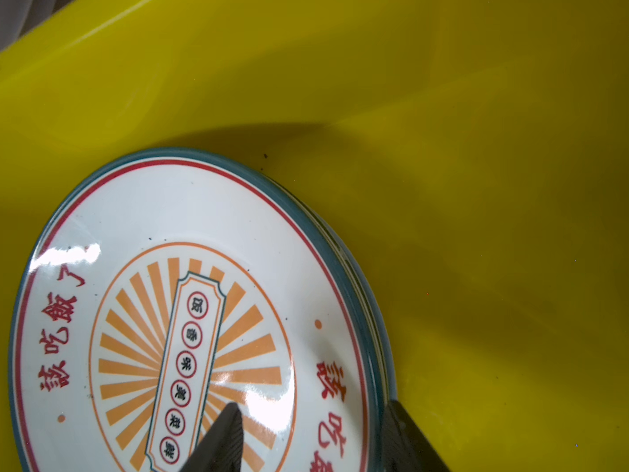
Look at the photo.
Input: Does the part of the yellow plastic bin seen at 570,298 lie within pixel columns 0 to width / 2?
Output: No
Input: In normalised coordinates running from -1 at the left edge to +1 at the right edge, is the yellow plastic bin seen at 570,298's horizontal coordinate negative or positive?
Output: Positive
